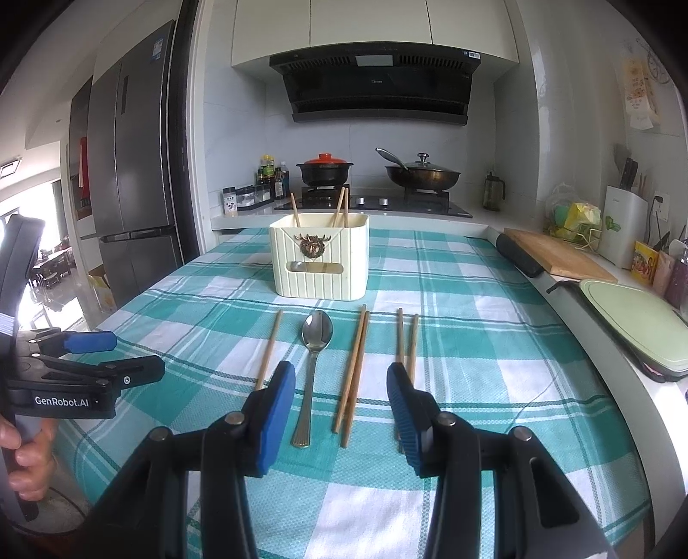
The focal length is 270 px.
Q: The lidded wok at pixel (424,174) farther than the checked teal tablecloth at pixel (452,301) by? [centimetres]
A: 45.3 centimetres
Q: The steel spoon at pixel (313,366): more than 60 centimetres from the lens or not? Write 1 for yes and 0 for no.
A: 0
Q: what depth is the red-lidded pot at pixel (325,168) at
[centimetres]
A: 100.3 centimetres
Q: How far from the cream utensil holder at pixel (320,262) is the red-lidded pot at pixel (325,168)? [centimetres]
A: 75.4 centimetres
Q: Compute the norm of the vector from the lidded wok at pixel (424,174) to the single chopstick at pixel (269,348). [centimetres]
A: 87.1 centimetres
